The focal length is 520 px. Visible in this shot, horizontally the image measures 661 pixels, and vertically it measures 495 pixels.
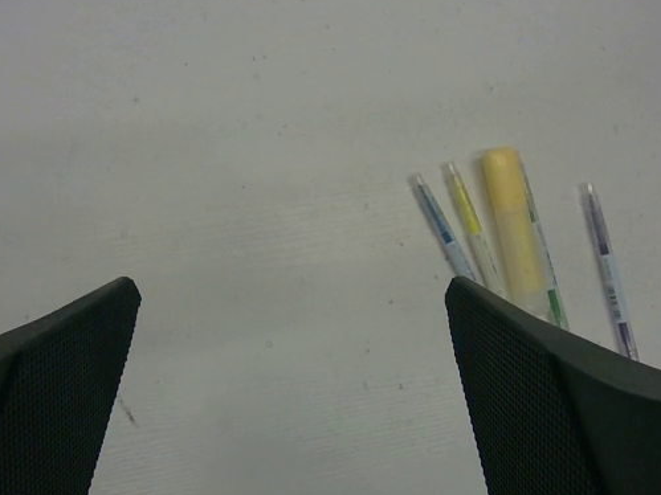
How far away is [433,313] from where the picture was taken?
1.164 feet

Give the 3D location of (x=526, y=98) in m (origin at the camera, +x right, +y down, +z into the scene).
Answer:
(0.146, -0.111, 0.385)

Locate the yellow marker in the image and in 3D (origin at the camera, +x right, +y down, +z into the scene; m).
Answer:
(513, 238), at (0.125, -0.006, 0.356)

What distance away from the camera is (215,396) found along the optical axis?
0.329 meters

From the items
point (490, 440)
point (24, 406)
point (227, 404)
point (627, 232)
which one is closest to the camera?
point (24, 406)

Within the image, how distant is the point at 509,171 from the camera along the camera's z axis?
358 mm

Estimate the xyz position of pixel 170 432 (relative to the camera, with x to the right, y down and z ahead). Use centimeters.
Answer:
(-10.0, 11.6, 32.3)

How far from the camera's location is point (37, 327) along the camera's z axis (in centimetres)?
10.5

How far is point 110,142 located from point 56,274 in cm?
9.4

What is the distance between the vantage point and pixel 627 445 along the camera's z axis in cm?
6.7

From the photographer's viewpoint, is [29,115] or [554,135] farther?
[554,135]

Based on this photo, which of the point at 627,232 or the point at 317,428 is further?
the point at 627,232

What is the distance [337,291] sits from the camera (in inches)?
13.69

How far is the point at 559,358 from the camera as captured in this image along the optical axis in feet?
0.292

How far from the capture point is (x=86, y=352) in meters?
0.118

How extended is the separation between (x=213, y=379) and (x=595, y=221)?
0.291 m

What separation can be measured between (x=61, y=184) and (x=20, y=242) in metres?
0.045

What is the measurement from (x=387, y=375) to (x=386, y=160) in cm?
14.7
